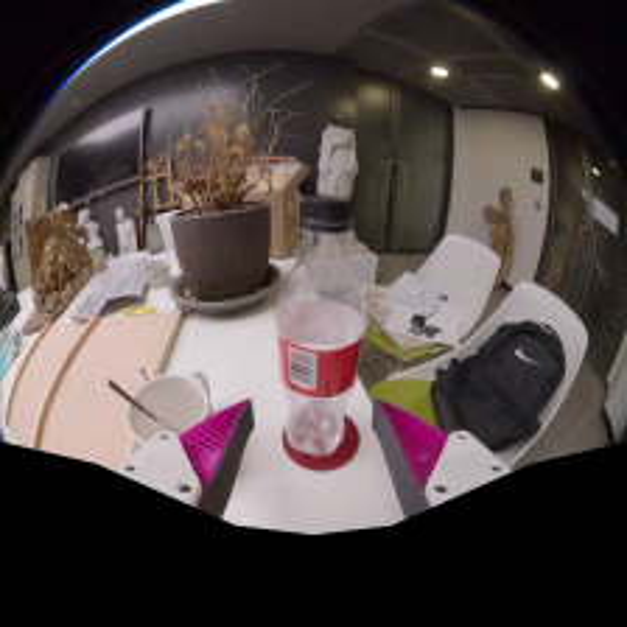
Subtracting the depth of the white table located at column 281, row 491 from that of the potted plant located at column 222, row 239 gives twenty-one centimetres.
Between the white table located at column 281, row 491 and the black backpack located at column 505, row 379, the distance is fifty-nine centimetres.
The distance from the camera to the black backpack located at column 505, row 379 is forty-seven centimetres.
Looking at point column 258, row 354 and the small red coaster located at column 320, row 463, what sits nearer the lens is the small red coaster located at column 320, row 463.
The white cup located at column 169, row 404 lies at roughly twenty-two centimetres from the camera.
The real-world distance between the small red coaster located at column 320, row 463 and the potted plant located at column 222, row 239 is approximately thirty-nine centimetres.
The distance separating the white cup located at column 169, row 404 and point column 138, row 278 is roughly fifty-eight centimetres.
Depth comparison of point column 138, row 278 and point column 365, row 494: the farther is point column 138, row 278.
